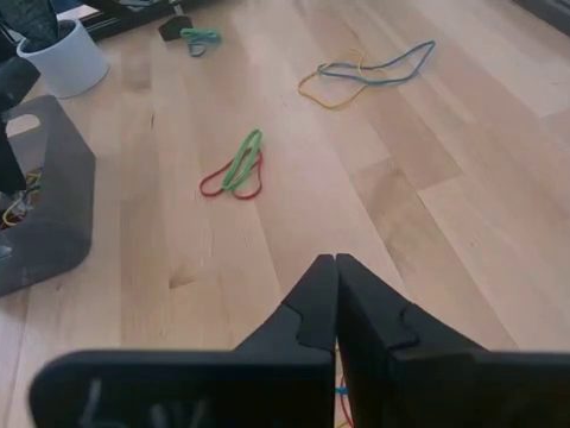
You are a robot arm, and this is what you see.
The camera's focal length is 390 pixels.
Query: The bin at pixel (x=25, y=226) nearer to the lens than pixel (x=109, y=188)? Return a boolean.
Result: true
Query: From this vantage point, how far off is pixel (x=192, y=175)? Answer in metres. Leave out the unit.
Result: 0.416
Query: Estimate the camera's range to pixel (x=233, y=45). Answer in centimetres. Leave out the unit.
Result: 56.2
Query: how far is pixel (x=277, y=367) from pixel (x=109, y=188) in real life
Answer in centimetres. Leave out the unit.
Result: 44.9
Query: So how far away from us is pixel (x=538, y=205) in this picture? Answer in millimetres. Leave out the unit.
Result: 305
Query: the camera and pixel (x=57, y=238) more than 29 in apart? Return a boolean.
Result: false
